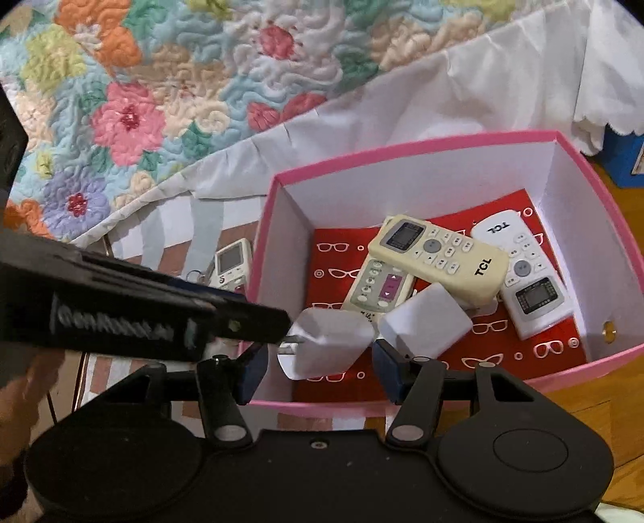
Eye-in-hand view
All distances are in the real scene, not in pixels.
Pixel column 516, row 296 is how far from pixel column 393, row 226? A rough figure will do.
I get 131mm.
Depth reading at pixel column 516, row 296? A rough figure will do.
About 199mm.
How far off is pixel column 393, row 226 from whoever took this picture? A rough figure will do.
I'd estimate 276mm.
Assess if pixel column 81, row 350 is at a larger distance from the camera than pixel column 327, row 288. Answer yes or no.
No
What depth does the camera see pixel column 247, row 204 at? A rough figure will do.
Its depth is about 436mm.
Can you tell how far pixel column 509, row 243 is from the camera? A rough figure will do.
That's 223mm.
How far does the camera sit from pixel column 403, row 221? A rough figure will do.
About 274mm.
